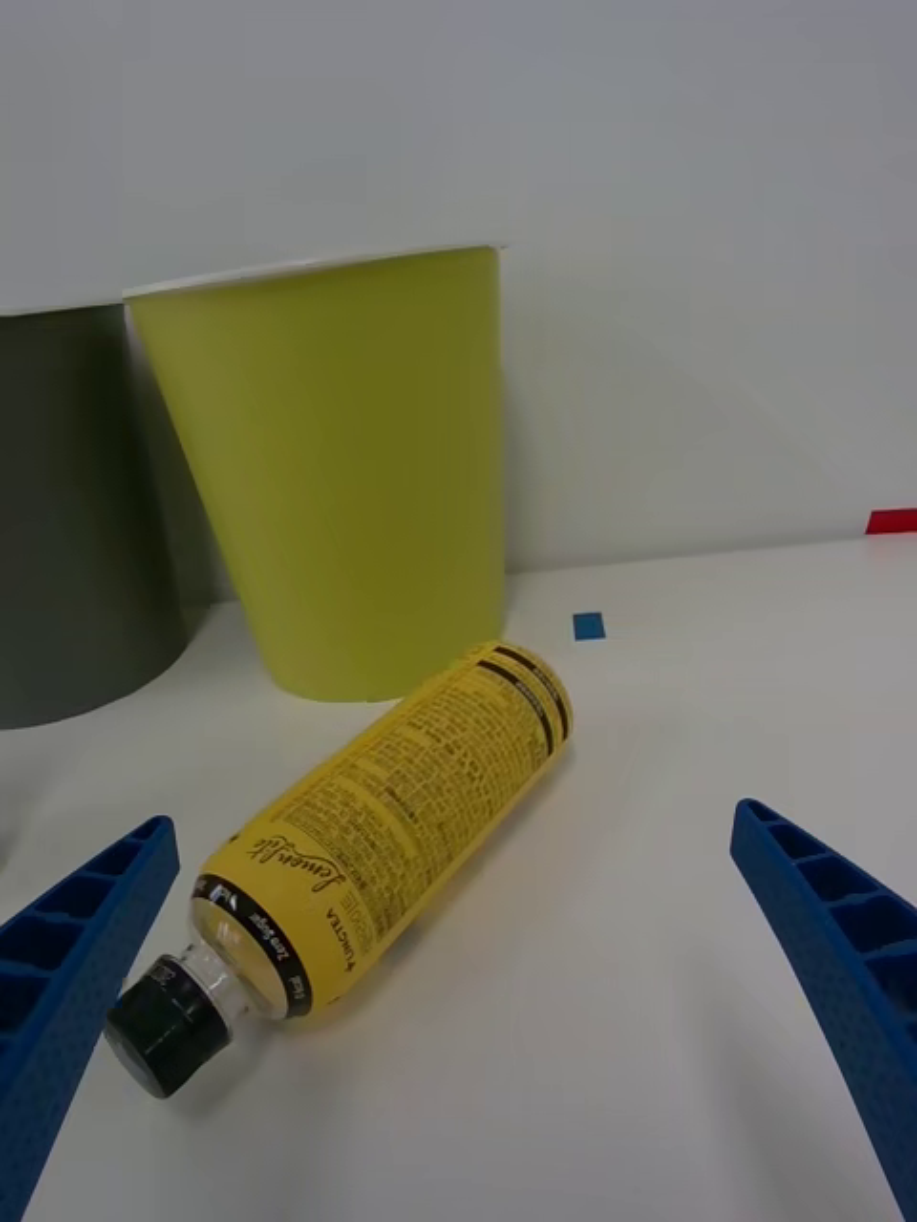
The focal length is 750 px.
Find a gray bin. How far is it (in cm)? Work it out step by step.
Pixel: (79, 516)
Endpoints: (93, 308), (93, 707)
Size in the image = 707 − 308 = 399 px
Actual size ≈ 23.5 cm
Distance = focal length × actual size / size in the image = 750 × 23.5 / 399 = 44.2 cm
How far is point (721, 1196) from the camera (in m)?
0.188
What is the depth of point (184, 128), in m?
0.453
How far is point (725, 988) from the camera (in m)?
0.239
